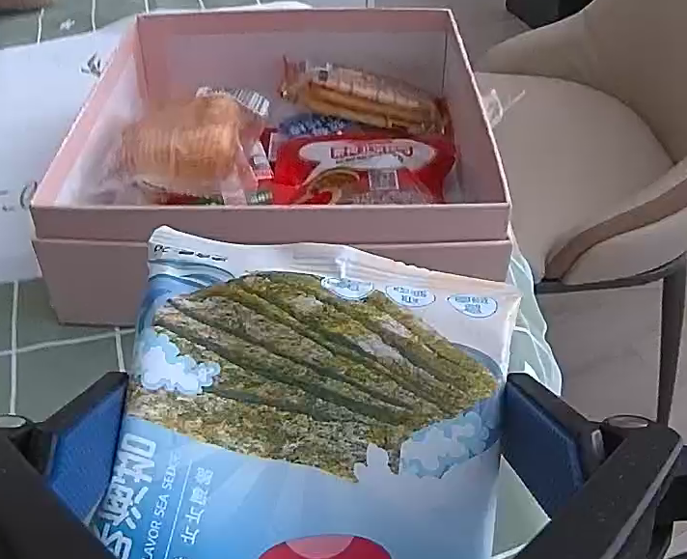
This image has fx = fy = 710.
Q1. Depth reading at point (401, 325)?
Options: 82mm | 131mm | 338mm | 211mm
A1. 131mm

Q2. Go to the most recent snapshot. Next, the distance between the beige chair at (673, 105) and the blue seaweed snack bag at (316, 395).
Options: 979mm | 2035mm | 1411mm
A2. 979mm

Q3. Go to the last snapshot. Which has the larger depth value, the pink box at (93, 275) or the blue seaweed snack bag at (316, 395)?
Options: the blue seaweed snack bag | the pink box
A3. the pink box

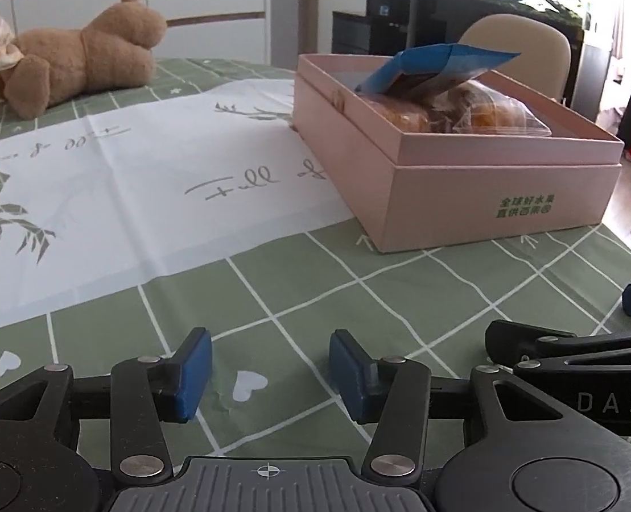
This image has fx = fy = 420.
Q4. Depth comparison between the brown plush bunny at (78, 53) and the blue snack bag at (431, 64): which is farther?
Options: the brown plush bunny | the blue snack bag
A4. the brown plush bunny

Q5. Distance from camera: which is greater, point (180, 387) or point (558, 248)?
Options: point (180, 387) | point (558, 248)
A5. point (558, 248)

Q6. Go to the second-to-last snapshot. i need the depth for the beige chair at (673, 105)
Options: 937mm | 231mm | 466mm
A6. 937mm

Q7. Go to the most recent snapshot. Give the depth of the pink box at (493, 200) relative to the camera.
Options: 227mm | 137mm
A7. 227mm

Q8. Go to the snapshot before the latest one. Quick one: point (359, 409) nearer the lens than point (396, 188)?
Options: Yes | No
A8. Yes

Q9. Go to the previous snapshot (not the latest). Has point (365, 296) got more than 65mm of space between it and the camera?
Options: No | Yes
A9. Yes

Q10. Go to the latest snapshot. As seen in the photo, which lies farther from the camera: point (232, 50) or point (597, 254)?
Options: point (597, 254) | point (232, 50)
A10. point (232, 50)

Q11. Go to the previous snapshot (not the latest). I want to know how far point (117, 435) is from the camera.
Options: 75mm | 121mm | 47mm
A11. 121mm

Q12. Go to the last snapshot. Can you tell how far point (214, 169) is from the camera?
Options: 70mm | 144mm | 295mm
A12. 295mm

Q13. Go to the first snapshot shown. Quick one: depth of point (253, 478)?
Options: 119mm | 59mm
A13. 119mm

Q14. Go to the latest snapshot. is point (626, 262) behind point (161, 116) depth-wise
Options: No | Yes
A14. No

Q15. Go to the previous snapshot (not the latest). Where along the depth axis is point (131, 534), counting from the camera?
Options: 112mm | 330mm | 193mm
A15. 112mm

